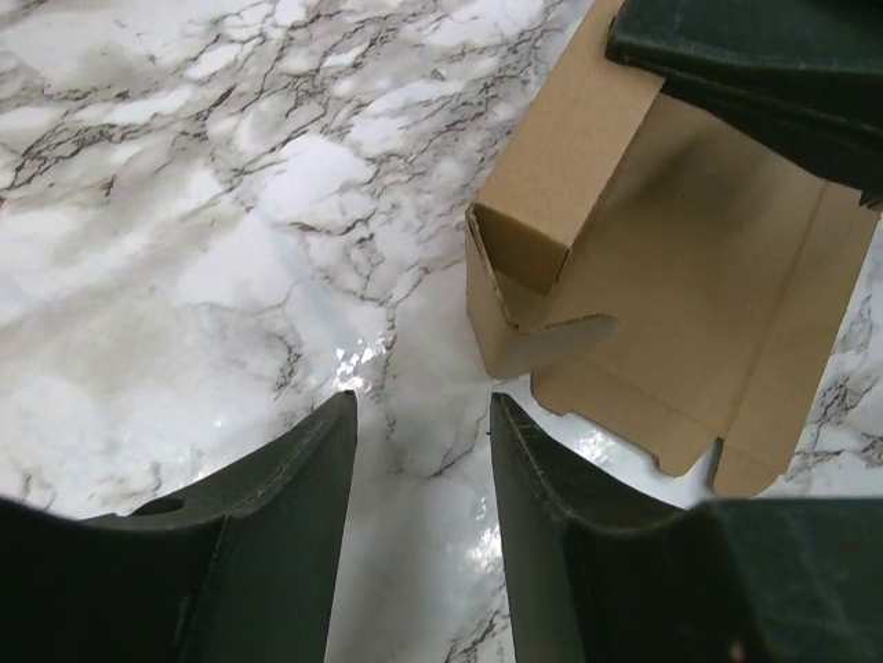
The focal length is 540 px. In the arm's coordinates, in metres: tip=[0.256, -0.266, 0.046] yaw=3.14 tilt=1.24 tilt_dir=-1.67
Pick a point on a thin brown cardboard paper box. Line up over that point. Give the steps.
Thin brown cardboard paper box: at (660, 268)
Going straight down, the gripper lands at: (401, 427)
Error right in the image ≈ 0.102 m
Error up in the image ≈ 0.067 m
Image right, in the arm's axes = (cos(yaw), sin(yaw)) = (cos(3.14), sin(3.14)) = (-1.000, 0.002)
Image up, in the arm's axes = (-sin(yaw), cos(yaw)) = (-0.002, -1.000)
Move = error right * image right + error up * image up = 0.102 * (-1.000, 0.002) + 0.067 * (-0.002, -1.000) = (-0.102, -0.067) m
New position = tip + move = (0.256, -0.266) + (-0.102, -0.067) = (0.154, -0.333) m
Distance to move = sqrt((-0.102)^2 + (-0.067)^2) = 0.122 m
Already lined up (within 0.02 m)? 0.122 >= 0.02, so no
